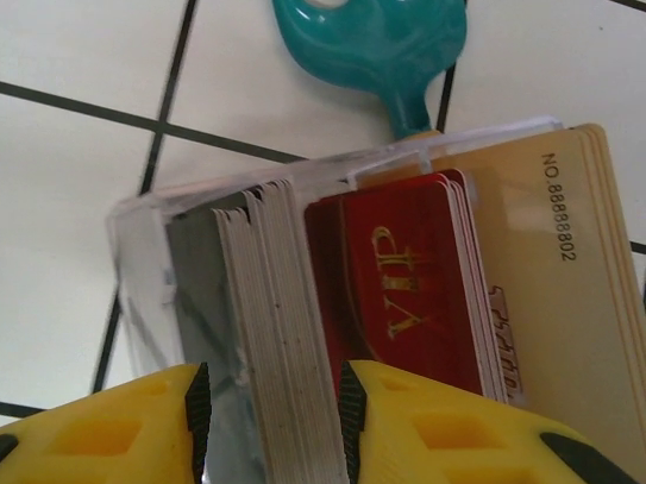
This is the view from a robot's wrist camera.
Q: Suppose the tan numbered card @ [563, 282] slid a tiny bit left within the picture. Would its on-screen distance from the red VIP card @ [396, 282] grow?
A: No.
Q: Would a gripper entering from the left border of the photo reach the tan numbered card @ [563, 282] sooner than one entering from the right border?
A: No.
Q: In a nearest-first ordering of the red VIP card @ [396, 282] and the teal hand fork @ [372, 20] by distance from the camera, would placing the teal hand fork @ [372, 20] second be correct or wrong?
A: Correct.
